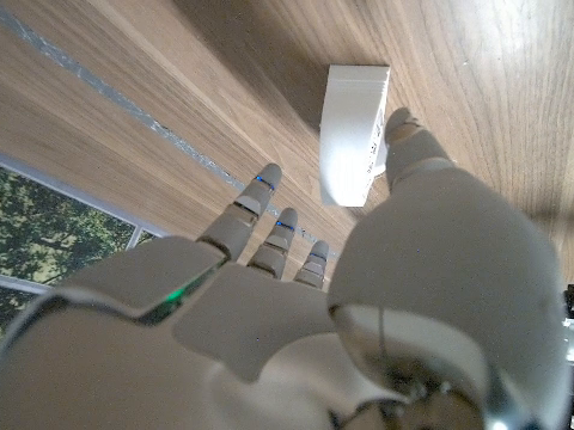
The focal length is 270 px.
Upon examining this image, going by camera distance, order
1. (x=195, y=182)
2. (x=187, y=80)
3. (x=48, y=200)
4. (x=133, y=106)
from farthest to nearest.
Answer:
(x=48, y=200), (x=195, y=182), (x=133, y=106), (x=187, y=80)

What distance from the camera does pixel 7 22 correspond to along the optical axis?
0.240 metres

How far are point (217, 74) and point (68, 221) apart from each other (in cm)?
37.4

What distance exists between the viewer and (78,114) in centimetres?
31.5

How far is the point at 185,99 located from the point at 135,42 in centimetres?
5.1

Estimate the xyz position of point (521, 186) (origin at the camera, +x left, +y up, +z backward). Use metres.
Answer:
(-0.261, 0.029, -0.263)

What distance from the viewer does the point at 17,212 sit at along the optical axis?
0.421 m

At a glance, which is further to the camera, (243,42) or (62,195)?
(62,195)

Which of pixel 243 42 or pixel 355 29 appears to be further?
pixel 243 42

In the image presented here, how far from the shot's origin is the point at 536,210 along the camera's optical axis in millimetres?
289

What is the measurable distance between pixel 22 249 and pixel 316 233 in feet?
1.365

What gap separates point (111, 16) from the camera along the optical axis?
0.215 metres

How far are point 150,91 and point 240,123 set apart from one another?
8.3 cm

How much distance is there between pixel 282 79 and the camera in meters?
0.224

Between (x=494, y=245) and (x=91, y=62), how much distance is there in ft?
1.038

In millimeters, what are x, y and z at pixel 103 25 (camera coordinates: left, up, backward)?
(134, 130, -223)

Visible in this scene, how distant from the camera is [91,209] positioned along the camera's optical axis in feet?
1.585

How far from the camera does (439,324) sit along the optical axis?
0.043 m

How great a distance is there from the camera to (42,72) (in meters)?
0.276

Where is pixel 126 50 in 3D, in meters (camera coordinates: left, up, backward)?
(0.126, 0.121, -0.236)

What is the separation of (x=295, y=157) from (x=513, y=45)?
202 millimetres

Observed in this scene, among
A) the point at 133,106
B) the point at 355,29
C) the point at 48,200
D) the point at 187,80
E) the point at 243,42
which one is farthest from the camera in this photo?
the point at 48,200
